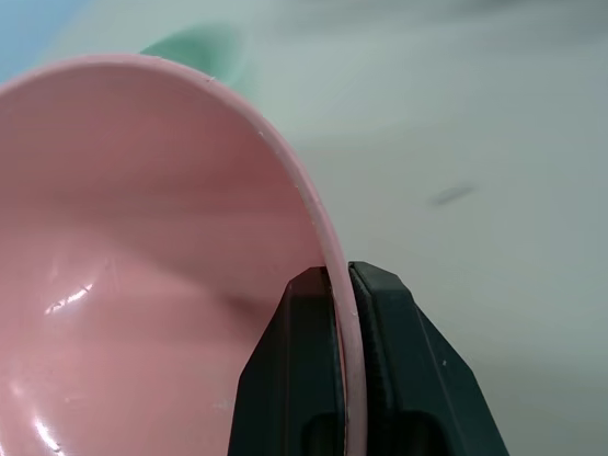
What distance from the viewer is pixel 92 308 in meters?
0.14

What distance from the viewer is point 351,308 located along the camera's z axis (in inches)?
2.81

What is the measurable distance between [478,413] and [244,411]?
1.29 inches

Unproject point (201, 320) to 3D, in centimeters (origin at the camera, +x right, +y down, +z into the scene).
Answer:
(-3.1, 2.8, 12.8)

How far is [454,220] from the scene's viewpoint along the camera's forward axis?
0.619 ft

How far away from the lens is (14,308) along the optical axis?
139 millimetres

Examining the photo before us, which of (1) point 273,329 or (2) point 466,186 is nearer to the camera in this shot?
(1) point 273,329

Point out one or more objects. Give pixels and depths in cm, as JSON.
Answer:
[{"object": "pink wall", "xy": [112, 252], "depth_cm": 13.8}]

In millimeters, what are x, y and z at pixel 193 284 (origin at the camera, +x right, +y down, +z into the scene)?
(-34, 17, 130)

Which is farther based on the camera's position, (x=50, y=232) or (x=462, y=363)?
(x=50, y=232)

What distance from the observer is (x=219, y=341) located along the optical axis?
0.410ft

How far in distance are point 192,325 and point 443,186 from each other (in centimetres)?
13.1

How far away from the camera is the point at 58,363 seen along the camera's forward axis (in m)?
0.14

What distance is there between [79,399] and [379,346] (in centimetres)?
11.6

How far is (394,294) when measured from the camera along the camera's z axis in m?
0.07

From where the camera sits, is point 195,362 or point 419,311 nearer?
point 419,311

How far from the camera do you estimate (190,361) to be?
0.13 m
